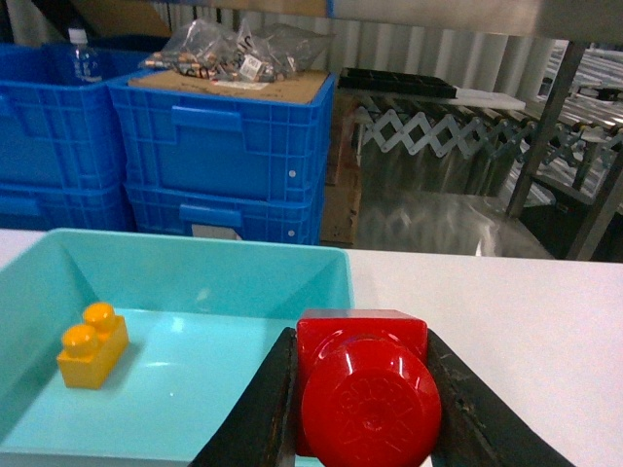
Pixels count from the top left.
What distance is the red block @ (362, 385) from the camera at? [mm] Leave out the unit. 74
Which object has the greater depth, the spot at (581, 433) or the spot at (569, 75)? spot at (569, 75)
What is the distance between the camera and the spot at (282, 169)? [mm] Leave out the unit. 611
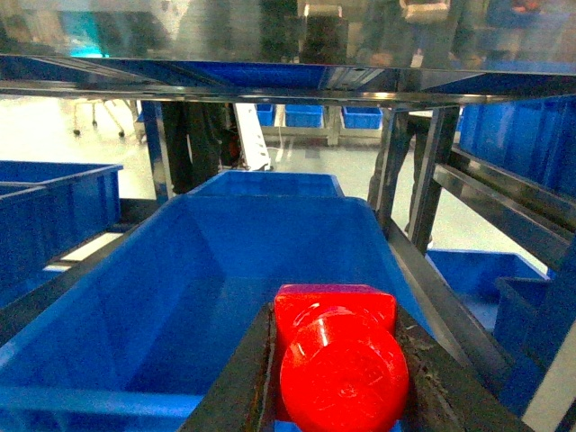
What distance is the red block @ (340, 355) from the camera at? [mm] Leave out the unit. 72
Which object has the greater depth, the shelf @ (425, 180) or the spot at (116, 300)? shelf @ (425, 180)
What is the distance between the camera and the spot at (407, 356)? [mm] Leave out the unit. 78
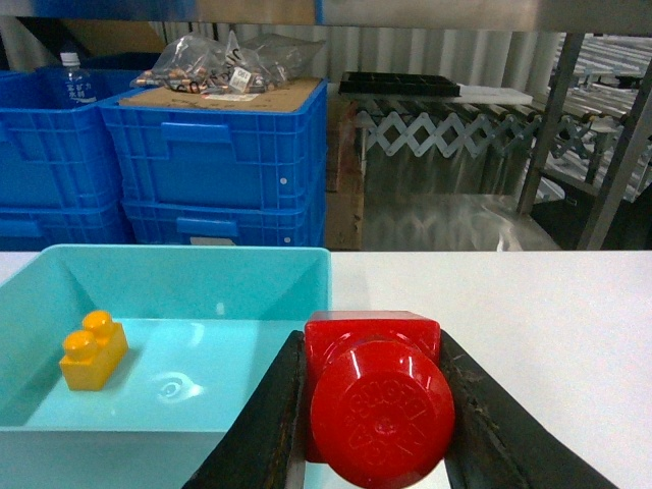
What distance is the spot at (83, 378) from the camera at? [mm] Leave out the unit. 393
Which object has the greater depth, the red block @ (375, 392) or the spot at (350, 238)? spot at (350, 238)
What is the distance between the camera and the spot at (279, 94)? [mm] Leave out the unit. 797
